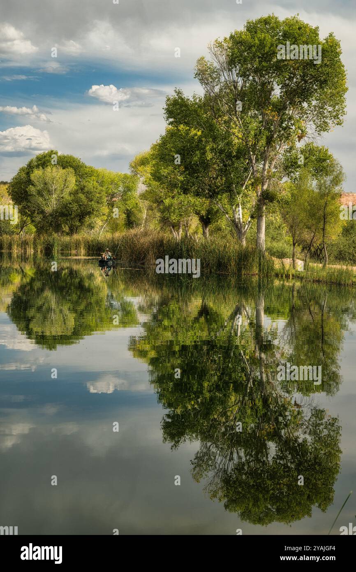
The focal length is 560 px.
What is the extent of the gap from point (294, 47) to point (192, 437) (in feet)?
100

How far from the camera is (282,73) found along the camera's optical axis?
3222cm

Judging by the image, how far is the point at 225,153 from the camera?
34781 millimetres

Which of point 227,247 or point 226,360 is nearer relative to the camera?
point 226,360

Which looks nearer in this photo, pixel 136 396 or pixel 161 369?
pixel 136 396

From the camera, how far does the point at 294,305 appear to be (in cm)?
1769

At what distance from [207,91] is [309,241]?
28.7 m

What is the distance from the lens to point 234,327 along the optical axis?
12867 mm

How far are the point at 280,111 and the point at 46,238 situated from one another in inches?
1365

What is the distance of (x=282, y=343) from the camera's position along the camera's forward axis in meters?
10.9

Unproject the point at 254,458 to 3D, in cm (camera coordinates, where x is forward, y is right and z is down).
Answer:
(528, 72, 161)

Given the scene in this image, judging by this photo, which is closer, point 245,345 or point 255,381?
point 255,381

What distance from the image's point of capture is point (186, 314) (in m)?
15.2

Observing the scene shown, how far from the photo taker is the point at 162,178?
171ft

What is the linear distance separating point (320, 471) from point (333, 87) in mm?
32227

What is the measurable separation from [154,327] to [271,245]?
134 ft

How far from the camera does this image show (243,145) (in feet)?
113

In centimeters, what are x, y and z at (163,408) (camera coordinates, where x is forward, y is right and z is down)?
(672, -17, 146)

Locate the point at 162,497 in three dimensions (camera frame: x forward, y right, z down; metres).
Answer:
(4.55, -0.12, 1.70)

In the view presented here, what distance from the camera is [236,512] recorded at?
4426 mm

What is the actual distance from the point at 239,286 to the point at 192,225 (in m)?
47.7
